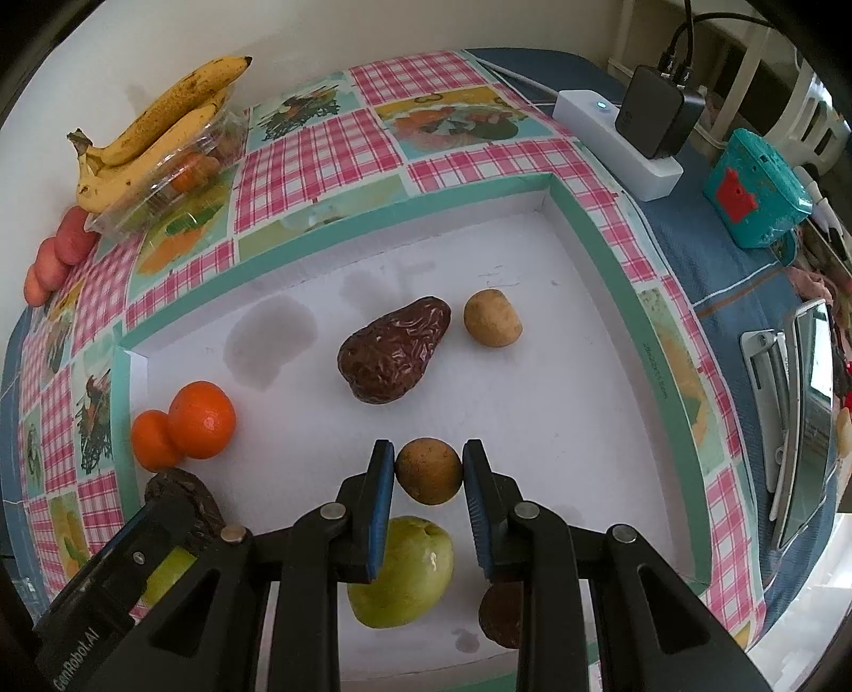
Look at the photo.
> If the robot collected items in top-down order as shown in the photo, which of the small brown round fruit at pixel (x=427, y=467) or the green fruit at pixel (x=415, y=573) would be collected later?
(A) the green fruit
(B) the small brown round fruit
(A)
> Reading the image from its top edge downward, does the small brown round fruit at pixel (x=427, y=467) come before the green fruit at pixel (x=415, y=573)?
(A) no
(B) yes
(B)
